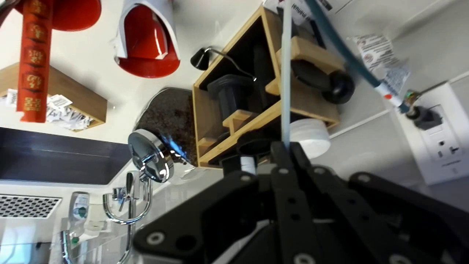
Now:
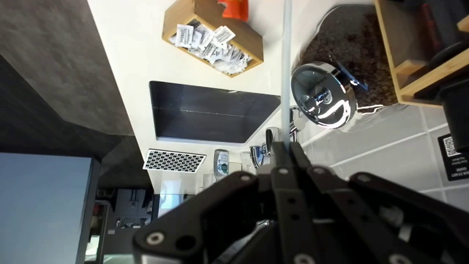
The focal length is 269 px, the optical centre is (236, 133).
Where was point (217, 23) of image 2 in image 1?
[53, 91]
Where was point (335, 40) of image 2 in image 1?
[159, 116]
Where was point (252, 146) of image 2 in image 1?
[115, 188]
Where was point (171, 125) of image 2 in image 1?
[17, 167]
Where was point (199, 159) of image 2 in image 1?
[53, 202]
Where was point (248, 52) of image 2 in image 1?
[89, 115]
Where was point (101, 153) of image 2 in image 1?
out of view
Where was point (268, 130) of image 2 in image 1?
[129, 173]
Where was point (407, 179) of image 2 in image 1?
hidden
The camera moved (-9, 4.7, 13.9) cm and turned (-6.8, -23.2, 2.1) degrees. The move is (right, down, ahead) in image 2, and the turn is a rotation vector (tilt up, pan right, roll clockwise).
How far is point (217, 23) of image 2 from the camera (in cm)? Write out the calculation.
In image 1: (53, 91)
Lens distortion: small
Without the rotation = (53, 91) rotated by (6.8, 23.2, -2.1) degrees = (180, 71)
Disparity in y = 71 - 23 = 48 px
Pixels from centre = 71 - 133 = -62 px
Depth = (focal length * move down - pixels from centre * move ahead) / disparity = (269 * 4.7 - (-62) * 13.9) / 48 = (1264.3 - (-861.8)) / 48 = 2126.1 / 48 = 44.3 cm
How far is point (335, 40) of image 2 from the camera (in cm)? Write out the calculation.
In image 1: (159, 116)
Lens distortion: small
Without the rotation = (159, 116) rotated by (6.8, 23.2, -2.1) degrees = (269, 85)
Disparity in x = 269 - 335 = -66 px
Pixels from centre = 269 - 236 = 33 px
Depth = (focal length * move right - pixels from centre * move ahead) / disparity = (269 * (-9) - 33 * 13.9) / (-66) = (-2421 - 458.7) / (-66) = -2879.7 / (-66) = 43.6 cm
